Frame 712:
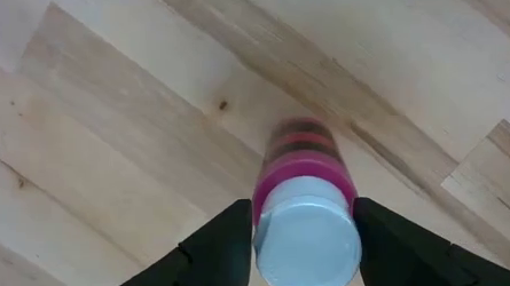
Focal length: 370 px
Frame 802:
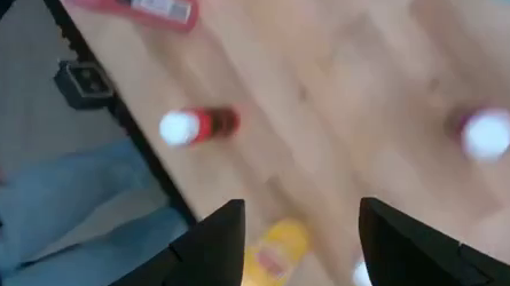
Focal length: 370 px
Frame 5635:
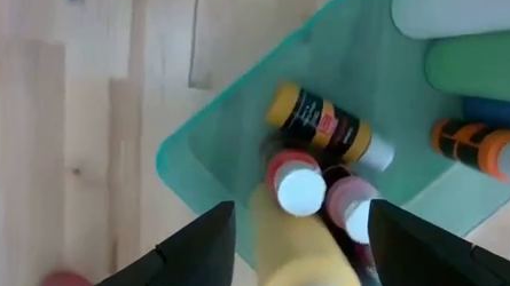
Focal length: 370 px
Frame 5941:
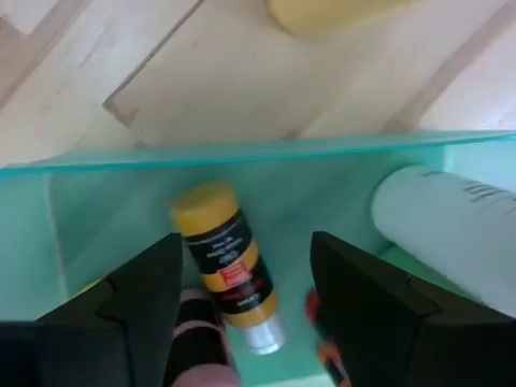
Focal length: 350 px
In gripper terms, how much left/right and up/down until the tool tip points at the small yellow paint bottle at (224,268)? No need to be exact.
left by 1 cm and down by 4 cm
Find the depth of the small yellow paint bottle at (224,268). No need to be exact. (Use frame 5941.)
around 17 cm
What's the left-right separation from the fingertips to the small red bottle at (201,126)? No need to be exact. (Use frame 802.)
left by 8 cm
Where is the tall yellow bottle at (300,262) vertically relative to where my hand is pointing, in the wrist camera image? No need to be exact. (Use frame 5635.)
down by 5 cm
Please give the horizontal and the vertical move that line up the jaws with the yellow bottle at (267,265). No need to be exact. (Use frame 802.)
left by 2 cm and down by 13 cm
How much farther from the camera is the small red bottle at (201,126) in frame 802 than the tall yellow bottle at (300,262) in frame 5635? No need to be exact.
15 cm
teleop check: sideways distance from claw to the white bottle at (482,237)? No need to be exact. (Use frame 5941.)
right by 10 cm
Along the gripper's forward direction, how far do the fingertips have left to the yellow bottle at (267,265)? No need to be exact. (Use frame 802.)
around 15 cm
